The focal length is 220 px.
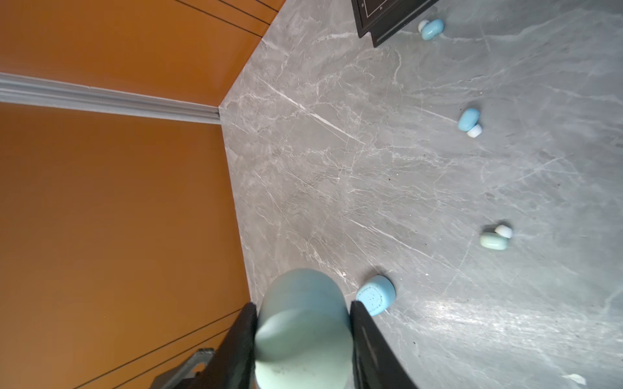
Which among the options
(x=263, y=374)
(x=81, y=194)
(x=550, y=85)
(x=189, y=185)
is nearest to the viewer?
(x=263, y=374)

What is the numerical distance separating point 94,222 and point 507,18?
0.802 m

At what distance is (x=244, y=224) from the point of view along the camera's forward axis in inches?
25.47

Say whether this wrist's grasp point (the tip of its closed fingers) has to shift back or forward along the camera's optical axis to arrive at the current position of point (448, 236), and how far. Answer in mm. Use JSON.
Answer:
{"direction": "forward", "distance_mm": 157}

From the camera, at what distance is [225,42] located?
532 mm

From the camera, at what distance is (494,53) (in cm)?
21.1

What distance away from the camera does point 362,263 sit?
343 mm

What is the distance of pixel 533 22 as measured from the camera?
19.0cm

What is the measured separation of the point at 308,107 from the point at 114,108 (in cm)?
56.9

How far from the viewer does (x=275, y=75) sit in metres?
0.481

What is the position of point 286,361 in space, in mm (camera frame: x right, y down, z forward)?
(-6, 57, 77)

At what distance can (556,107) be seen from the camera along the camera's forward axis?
7.24 inches

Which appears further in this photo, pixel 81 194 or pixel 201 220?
pixel 201 220

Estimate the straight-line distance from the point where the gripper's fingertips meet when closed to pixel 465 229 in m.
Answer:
0.228

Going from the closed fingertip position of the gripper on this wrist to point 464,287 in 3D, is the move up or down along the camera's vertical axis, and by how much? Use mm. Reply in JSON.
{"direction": "down", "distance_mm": 53}

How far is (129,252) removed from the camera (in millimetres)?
558

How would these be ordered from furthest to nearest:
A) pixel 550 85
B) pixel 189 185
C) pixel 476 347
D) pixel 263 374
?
pixel 189 185
pixel 476 347
pixel 550 85
pixel 263 374

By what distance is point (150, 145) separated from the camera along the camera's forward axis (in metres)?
0.642

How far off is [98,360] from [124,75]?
2.076 ft

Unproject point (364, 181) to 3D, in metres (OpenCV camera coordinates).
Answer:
(0.090, -0.009, 0.330)

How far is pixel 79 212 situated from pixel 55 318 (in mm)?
212

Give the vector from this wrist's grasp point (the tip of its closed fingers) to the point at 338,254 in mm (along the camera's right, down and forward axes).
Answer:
(60, 58, 285)

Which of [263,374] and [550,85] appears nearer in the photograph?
[263,374]

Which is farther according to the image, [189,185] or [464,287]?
[189,185]

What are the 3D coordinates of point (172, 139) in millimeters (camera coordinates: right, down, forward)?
(-413, -143, 685)

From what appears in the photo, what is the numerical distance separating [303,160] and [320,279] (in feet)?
1.148

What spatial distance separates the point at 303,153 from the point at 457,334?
33.5 cm
